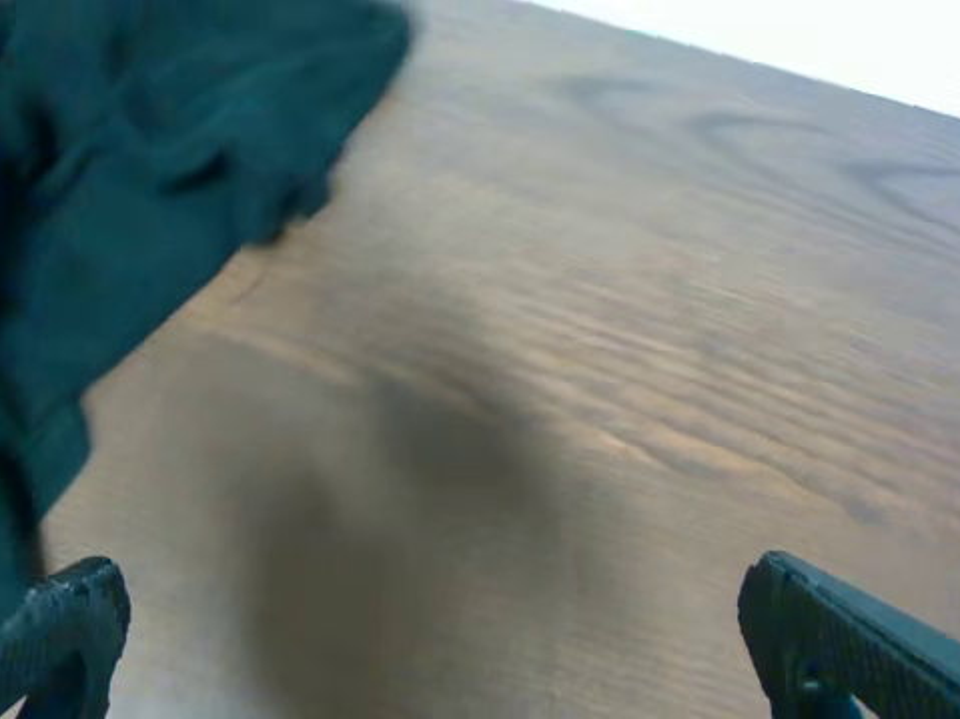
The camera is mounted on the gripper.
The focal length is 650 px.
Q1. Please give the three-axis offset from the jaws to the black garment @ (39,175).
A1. 17.7 cm left, 2.0 cm up and 22.2 cm forward

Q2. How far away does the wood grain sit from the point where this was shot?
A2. around 32.9 cm

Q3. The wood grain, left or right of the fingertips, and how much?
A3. 10.9 cm right

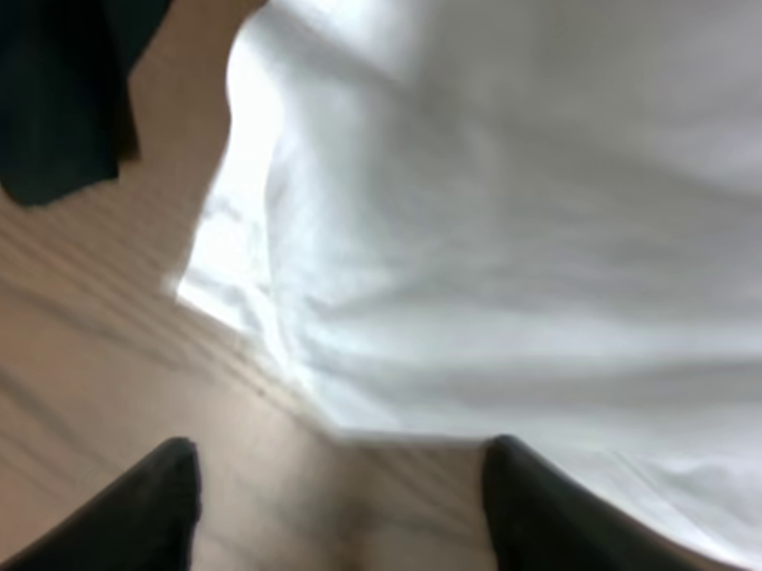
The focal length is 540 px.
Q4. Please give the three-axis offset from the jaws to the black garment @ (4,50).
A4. 9.7 cm left, 6.2 cm up and 9.6 cm forward

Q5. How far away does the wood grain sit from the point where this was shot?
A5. around 22.6 cm

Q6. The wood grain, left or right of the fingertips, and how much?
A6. 13.9 cm left

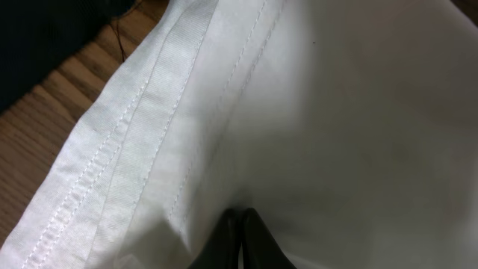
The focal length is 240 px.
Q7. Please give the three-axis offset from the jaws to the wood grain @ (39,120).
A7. 8.2 cm left, 3.4 cm up and 2.1 cm forward

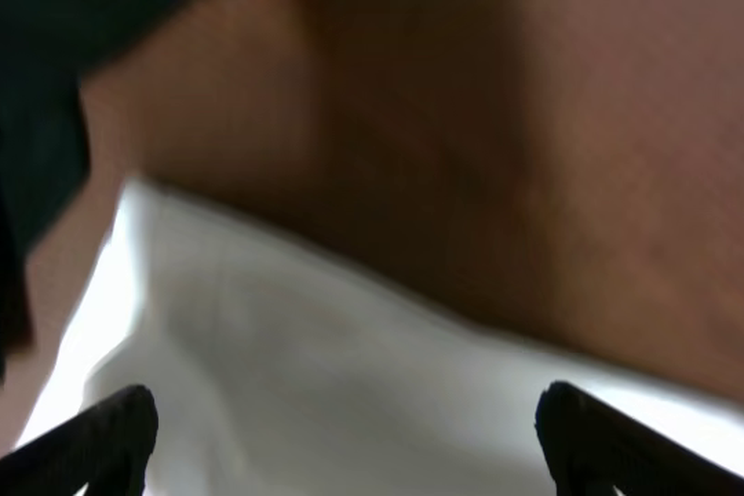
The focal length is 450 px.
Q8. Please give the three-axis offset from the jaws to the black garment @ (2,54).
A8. 9.3 cm left, 6.7 cm up and 6.0 cm forward

